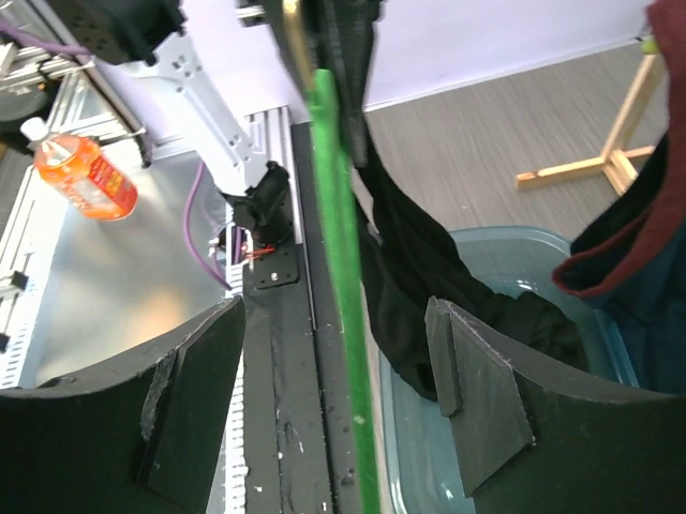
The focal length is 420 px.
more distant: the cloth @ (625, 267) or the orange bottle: the orange bottle
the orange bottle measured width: 9.9cm
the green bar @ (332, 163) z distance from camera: 14.7cm
